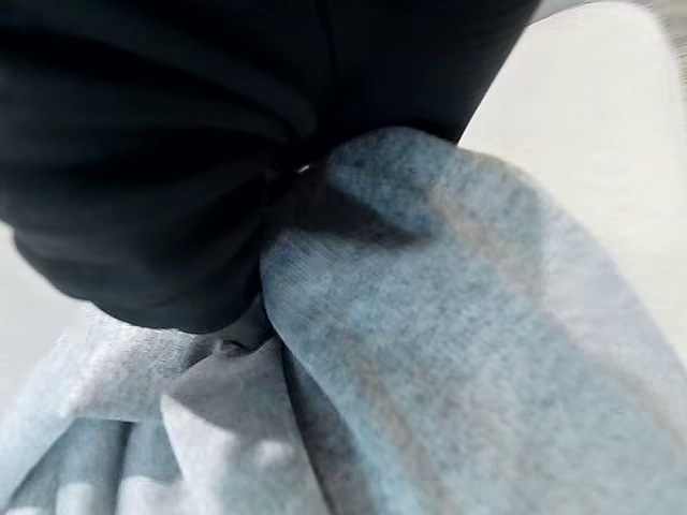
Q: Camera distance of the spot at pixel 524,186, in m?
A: 0.080 m.
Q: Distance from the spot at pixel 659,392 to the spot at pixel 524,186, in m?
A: 0.053 m.
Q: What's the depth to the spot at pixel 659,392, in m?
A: 0.072 m.
